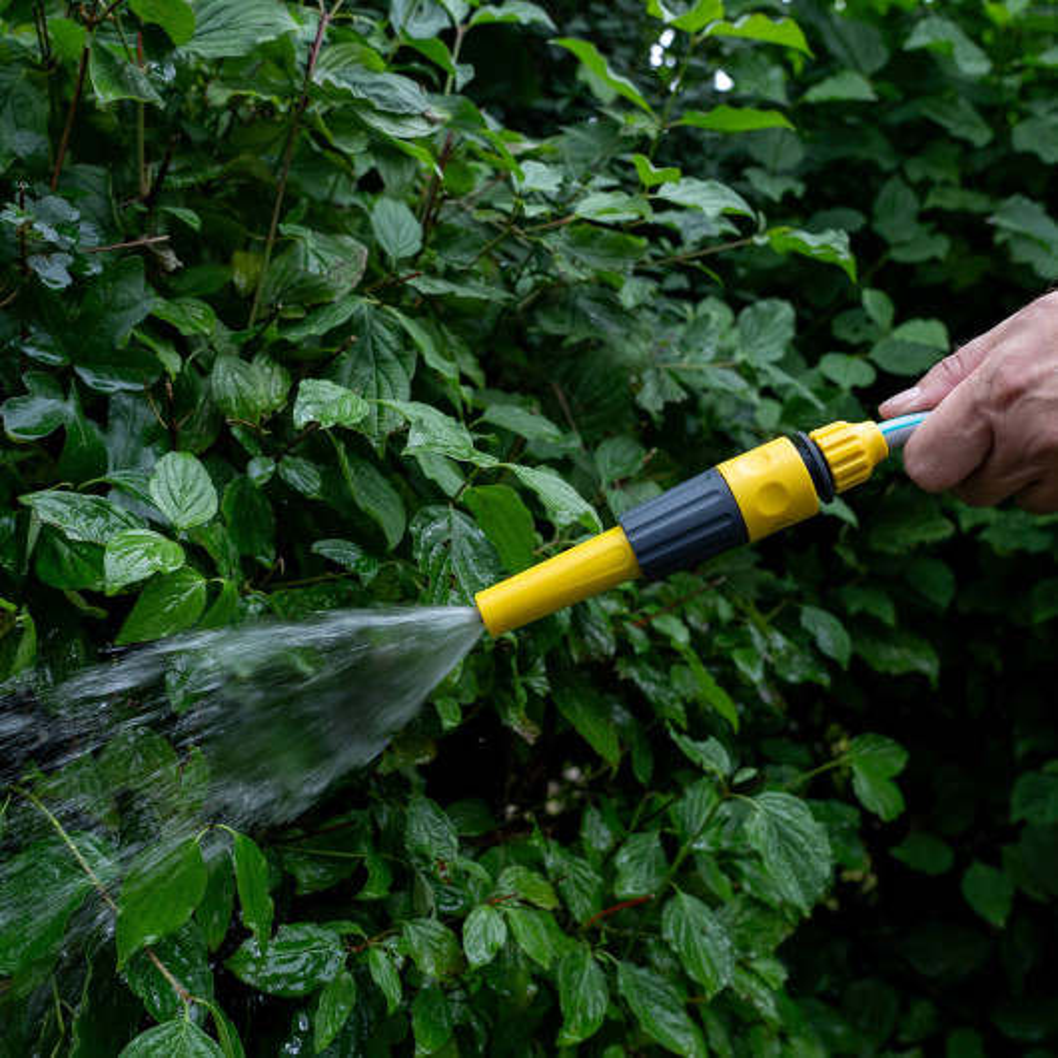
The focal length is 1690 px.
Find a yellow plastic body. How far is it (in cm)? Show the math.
Location: (559, 581)
Endpoints: (482, 617), (631, 549)
Apparent size = √((631 − 482)² + (617 − 549)²) = 164 px
True size ≈ 6.6 cm
Depth = focal length × true size / apparent size = 1690 × 6.6 / 164 = 68.0 cm
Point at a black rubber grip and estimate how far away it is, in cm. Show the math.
Location: (685, 526)
Endpoints: (633, 549), (735, 502)
Apparent size = √((735 − 633)² + (549 − 502)²) = 112 px
True size ≈ 4.6 cm
Depth = focal length × true size / apparent size = 1690 × 4.6 / 112 = 69.4 cm
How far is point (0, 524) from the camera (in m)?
0.658
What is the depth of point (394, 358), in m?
0.780
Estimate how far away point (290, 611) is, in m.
0.711
